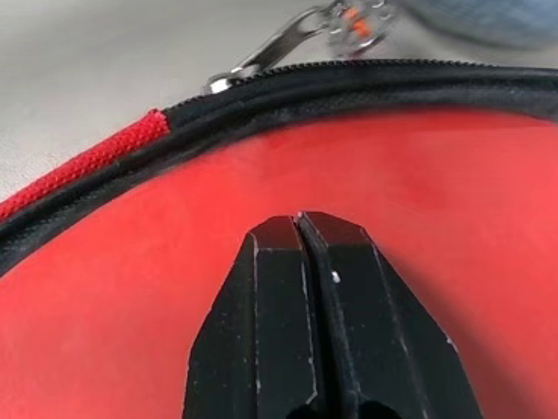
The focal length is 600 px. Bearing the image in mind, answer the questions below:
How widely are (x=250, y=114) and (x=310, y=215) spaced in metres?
0.03

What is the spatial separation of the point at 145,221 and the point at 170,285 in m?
0.01

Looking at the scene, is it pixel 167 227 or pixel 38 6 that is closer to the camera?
pixel 167 227

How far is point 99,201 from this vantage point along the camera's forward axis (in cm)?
10.9

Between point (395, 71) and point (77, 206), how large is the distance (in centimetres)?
6.9

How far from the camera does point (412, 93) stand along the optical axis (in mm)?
125

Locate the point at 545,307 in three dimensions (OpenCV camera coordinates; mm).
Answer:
(44, 16, 105)

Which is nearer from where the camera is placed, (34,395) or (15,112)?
(34,395)

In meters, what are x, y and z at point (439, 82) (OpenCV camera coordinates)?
(0.033, -0.026, 0.125)

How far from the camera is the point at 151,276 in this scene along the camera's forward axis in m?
0.10

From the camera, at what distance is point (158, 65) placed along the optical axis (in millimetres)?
144

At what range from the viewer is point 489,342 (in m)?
0.10

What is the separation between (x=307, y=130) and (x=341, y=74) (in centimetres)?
1.5

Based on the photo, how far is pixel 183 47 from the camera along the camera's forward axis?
0.15 meters

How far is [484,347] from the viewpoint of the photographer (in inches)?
3.95

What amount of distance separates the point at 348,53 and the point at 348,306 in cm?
7.2

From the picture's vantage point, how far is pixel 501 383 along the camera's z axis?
9.7cm

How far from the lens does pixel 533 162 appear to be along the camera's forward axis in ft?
0.39

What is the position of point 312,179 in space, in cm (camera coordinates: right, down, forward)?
(0.6, -0.6, 11.6)

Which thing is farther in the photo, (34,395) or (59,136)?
(59,136)
